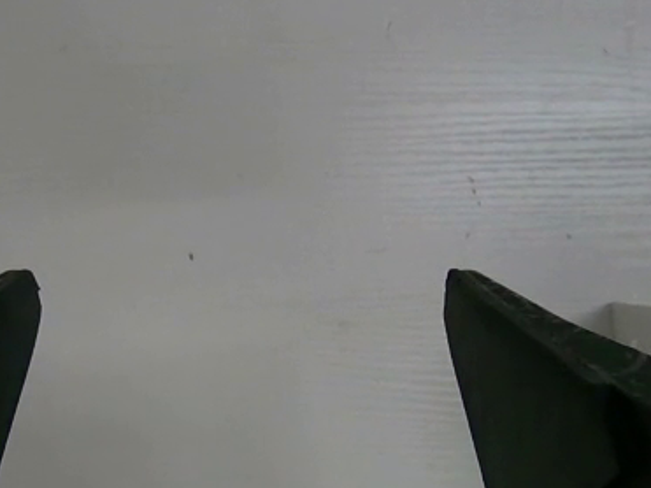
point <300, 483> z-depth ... 29.1 cm.
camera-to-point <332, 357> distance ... 29.4 cm.
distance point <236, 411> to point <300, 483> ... 4.0 cm.
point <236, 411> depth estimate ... 29.0 cm.
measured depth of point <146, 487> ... 28.6 cm.
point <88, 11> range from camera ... 29.1 cm.
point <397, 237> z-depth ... 29.8 cm.
